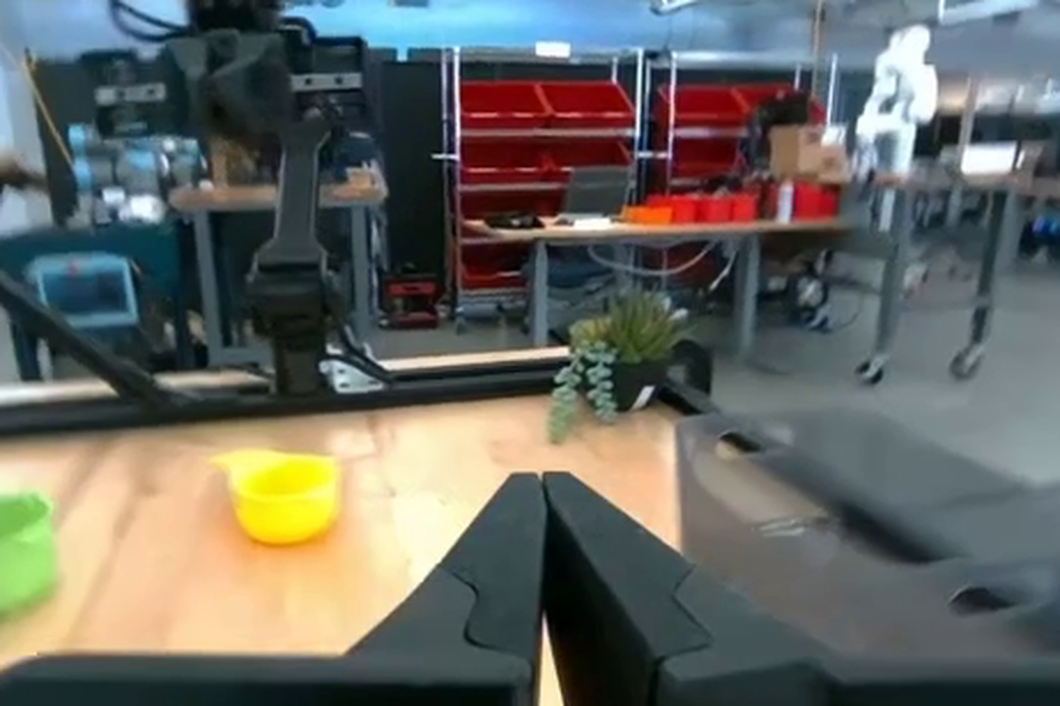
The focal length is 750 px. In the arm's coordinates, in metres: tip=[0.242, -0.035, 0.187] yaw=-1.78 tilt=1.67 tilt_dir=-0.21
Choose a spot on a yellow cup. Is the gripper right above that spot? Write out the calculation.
Yellow cup: pixel (283, 484)
Spot straight below the gripper: below the picture
Offset right in the picture ≈ -0.146 m
Offset up in the picture ≈ 0.377 m
Picture right, in the arm's axes = (cos(yaw), sin(yaw)) = (cos(-1.78), sin(-1.78)) = (-0.208, -0.978)
Picture up, in the arm's axes = (-sin(yaw), cos(yaw)) = (0.978, -0.208)
Move = offset right · picture right + offset up · picture up = -0.146 · (-0.208, -0.978) + 0.377 · (0.978, -0.208) = (0.399, 0.064) m
Goal = tip + move = (0.242, -0.035) + (0.399, 0.064) = (0.641, 0.029) m
Length of the move = √(0.399² + 0.064²) = 0.404 m
Lined up (within 0.02 m)? 0.404 ≥ 0.02, so no
